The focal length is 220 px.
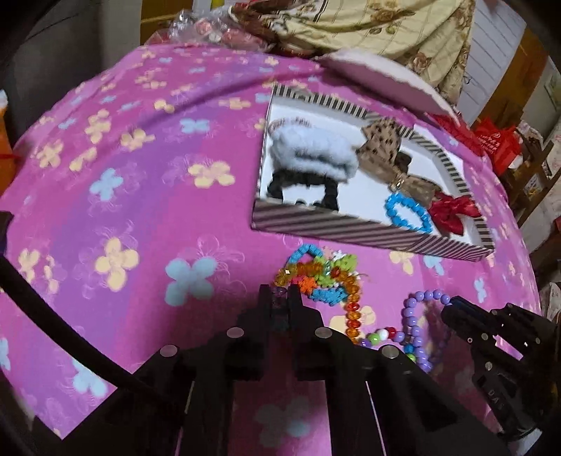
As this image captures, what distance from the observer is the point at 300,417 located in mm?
102

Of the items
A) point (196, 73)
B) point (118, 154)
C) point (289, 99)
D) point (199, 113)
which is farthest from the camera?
point (196, 73)

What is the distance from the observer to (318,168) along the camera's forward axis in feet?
0.62

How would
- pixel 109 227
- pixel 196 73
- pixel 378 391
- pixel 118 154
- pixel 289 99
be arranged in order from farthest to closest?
pixel 196 73 → pixel 289 99 → pixel 118 154 → pixel 109 227 → pixel 378 391

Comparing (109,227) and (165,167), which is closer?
(109,227)

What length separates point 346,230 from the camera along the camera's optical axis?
0.16m

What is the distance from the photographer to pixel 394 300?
0.529 feet

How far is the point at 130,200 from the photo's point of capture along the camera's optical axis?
153 millimetres

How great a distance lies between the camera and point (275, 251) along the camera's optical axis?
0.529 feet

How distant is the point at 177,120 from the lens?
22.0 cm

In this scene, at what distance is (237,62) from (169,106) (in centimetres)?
30.2

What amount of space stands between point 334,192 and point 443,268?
0.16 metres

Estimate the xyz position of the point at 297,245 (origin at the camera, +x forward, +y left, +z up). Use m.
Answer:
(0.168, -0.013, -0.008)

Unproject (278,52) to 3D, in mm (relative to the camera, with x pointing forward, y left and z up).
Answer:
(602, 8, 699)

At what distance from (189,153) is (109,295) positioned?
0.15 metres

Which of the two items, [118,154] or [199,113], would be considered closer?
[118,154]

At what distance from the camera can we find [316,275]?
149 mm

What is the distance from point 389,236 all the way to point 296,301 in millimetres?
109

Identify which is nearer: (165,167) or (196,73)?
(165,167)

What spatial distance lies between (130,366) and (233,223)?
131 millimetres

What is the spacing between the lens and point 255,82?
30.4 cm

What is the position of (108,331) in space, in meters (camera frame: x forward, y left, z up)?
(0.100, 0.116, -0.065)
